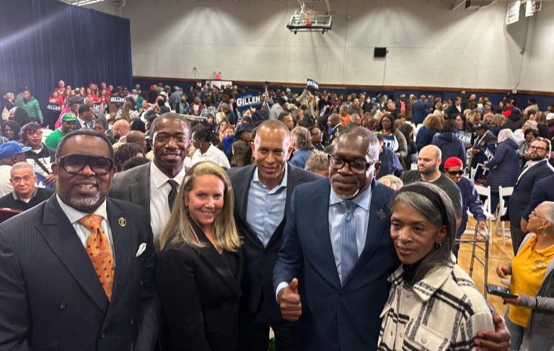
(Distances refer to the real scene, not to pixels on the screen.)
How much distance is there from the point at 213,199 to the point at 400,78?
65.2 ft

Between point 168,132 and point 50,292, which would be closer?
point 50,292

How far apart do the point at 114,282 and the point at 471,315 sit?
1.51 meters

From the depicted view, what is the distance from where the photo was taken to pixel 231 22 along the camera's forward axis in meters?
20.3

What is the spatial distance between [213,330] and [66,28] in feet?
59.6

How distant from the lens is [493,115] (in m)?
9.77

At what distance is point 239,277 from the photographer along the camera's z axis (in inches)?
85.0

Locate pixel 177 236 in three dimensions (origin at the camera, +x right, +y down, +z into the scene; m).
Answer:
(-0.53, 0.32, 2.02)

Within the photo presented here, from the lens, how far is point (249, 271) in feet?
7.79

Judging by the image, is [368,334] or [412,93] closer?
[368,334]

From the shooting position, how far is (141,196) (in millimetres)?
2418

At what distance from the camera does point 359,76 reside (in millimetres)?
20172

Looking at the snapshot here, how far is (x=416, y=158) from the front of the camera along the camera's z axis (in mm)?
6844

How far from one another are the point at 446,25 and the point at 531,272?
1912 cm

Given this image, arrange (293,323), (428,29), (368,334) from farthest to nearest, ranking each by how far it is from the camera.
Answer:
(428,29)
(293,323)
(368,334)

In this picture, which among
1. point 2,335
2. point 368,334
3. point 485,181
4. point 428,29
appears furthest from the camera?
point 428,29

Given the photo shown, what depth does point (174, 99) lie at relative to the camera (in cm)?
1415

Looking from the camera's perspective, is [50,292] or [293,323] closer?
[50,292]

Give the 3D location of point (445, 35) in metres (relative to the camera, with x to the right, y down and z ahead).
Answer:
(8.44, -7.01, 19.12)

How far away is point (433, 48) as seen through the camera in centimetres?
1938

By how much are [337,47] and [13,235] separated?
20104mm

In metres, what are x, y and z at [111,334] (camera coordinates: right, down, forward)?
(-0.73, 0.71, 1.69)

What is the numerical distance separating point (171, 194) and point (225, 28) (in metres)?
19.8
